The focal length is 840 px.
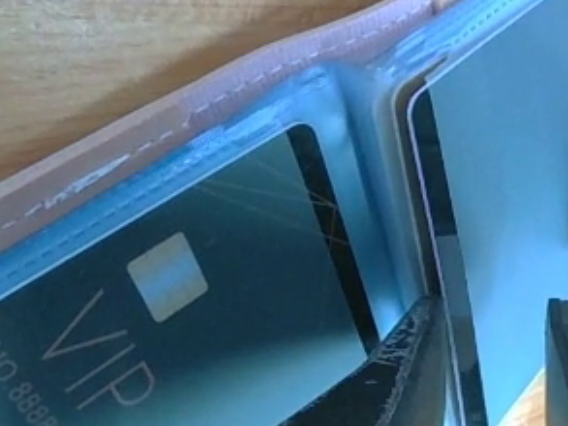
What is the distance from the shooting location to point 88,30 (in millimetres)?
114

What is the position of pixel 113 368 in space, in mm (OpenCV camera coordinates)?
(-21, 21, 119)

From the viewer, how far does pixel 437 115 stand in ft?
0.425

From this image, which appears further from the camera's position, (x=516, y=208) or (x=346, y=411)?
(x=516, y=208)

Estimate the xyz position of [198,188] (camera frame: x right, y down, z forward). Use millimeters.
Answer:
(-10, -3, 117)

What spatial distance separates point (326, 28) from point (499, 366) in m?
0.081

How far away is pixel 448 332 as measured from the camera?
141 millimetres

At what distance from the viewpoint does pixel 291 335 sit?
13.5 centimetres

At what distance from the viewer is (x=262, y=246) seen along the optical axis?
0.126 metres

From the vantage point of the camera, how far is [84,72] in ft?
0.379

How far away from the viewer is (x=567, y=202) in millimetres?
167

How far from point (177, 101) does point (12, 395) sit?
0.138 ft

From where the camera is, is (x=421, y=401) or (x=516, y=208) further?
(x=516, y=208)

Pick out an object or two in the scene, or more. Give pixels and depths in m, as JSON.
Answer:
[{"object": "grey-faced card", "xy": [518, 132], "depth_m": 0.146}, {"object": "black VIP credit card", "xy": [169, 326], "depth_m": 0.122}, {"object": "pinkish-brown cover", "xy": [55, 182], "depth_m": 0.113}]

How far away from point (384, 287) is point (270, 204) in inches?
1.21

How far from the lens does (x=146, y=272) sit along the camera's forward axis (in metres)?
0.117

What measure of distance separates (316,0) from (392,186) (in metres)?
0.031
